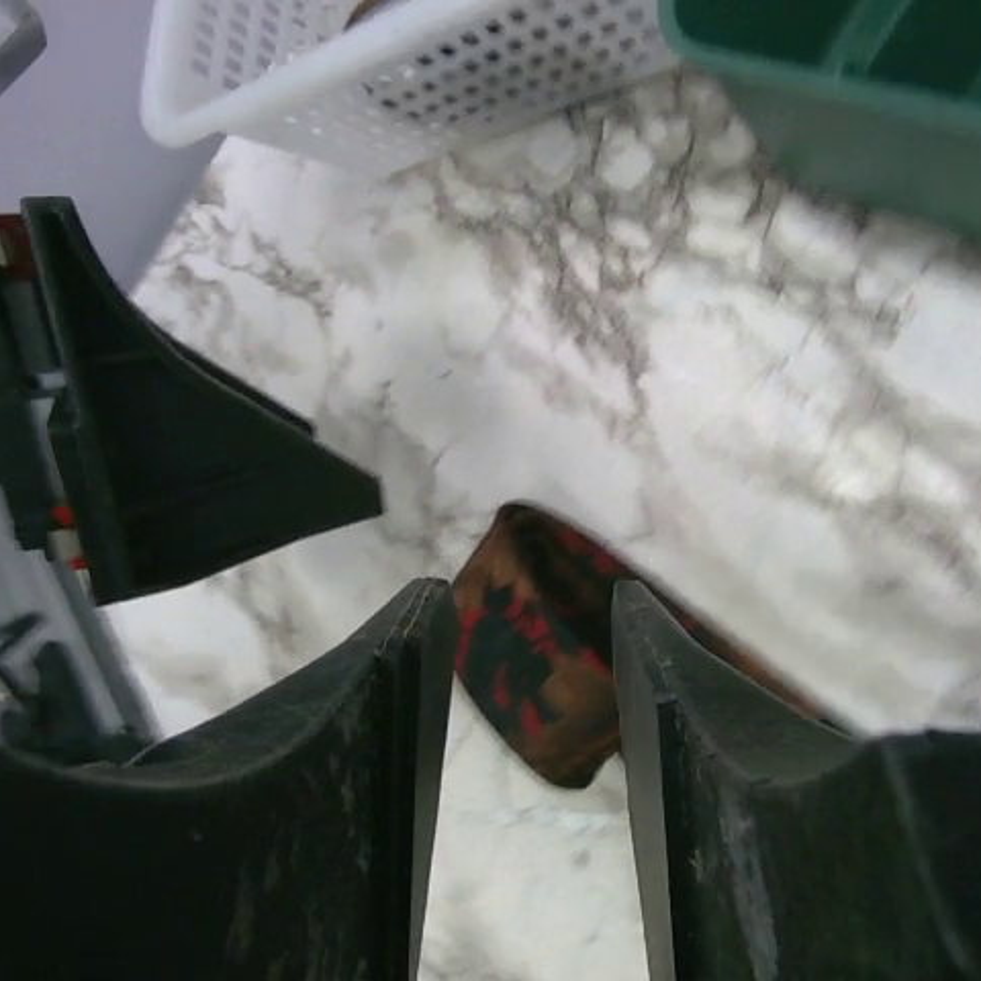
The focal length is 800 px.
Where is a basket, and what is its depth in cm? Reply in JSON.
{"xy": [379, 92], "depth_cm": 30.9}
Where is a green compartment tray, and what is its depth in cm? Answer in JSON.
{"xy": [977, 117], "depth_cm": 17.3}
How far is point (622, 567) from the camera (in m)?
0.29
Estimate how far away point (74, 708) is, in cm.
44.7
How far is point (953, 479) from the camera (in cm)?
24.0
